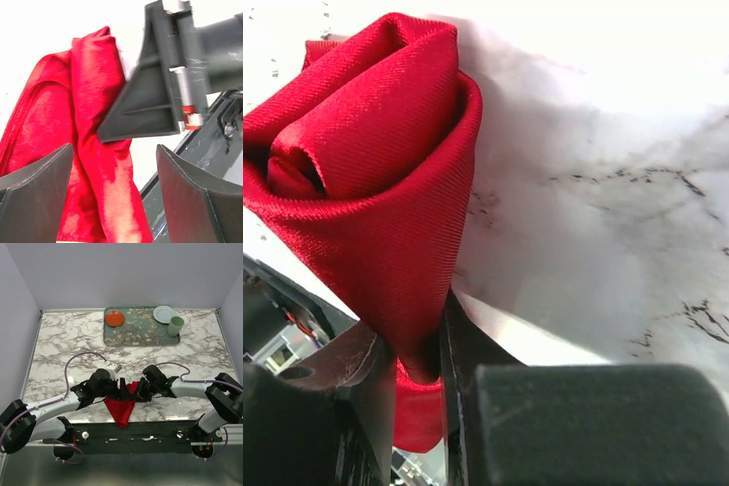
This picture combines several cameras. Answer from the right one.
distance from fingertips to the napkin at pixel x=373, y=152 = 9 cm
